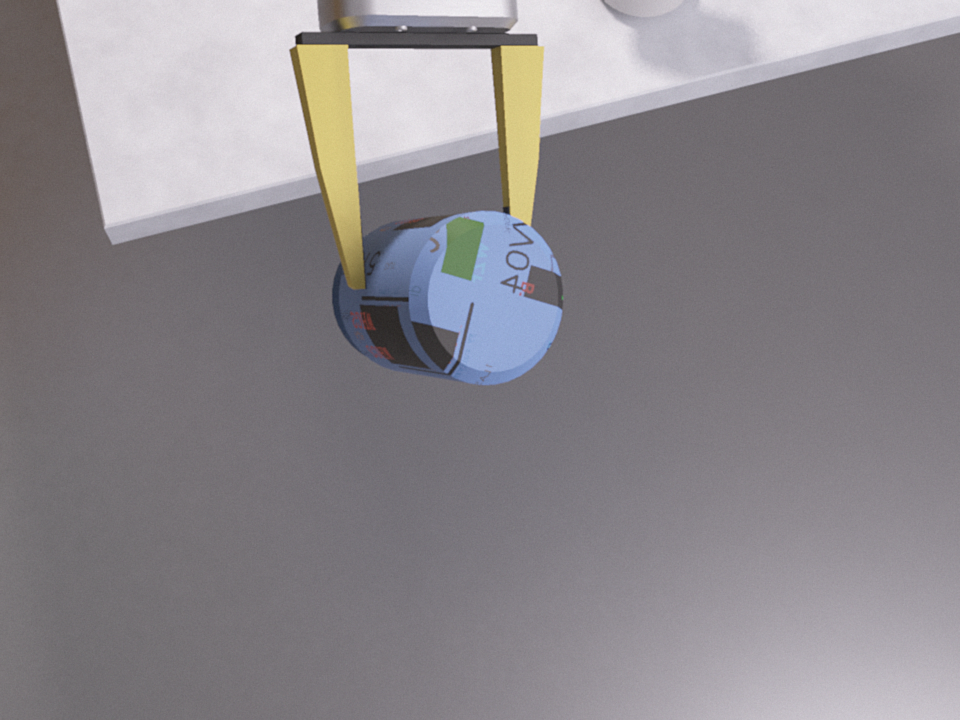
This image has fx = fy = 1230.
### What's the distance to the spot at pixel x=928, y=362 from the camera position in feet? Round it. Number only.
6

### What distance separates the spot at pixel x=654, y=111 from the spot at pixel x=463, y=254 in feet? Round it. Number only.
5

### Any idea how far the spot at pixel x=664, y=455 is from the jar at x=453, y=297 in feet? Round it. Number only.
5

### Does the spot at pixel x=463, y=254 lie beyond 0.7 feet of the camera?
yes

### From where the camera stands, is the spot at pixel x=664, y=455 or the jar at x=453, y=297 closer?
jar at x=453, y=297

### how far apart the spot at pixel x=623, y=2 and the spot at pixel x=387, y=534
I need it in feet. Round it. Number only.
3

